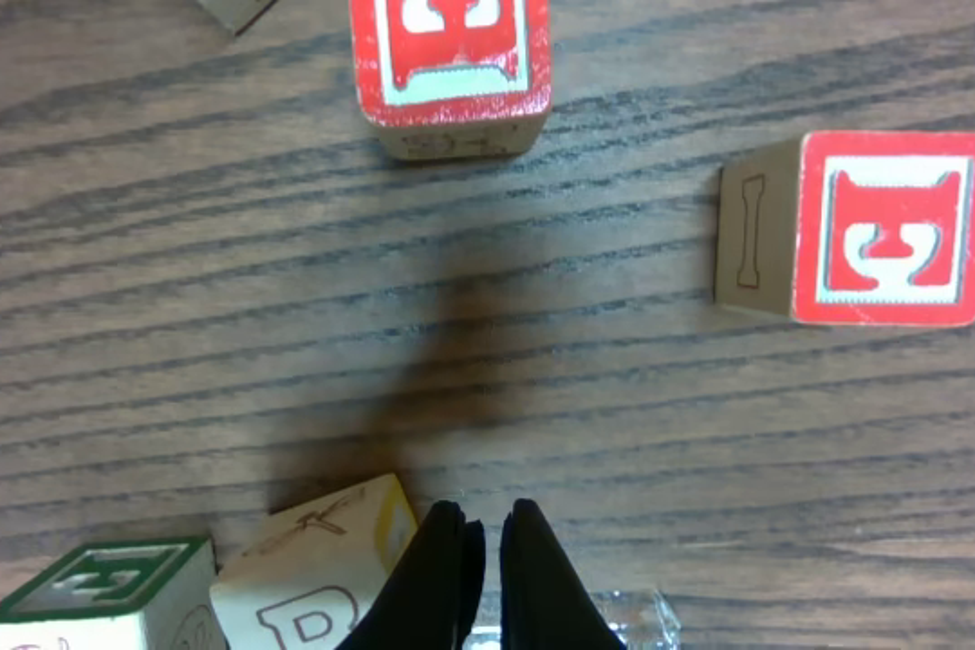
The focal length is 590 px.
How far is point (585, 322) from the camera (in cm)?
12.2
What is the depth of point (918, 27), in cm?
11.5
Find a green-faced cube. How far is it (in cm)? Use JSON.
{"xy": [120, 598], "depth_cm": 10.5}
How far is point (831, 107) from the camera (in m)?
0.117
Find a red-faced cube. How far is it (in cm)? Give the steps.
Position in the image: (454, 55)
Opposite edges: (356, 79), (549, 79)
Span in the image = 549 − 356 = 193 px
Actual span ≈ 2.9 cm
Distance = focal length × actual span ÷ span in the image = 590 × 2.9 ÷ 193 = 8.9 cm
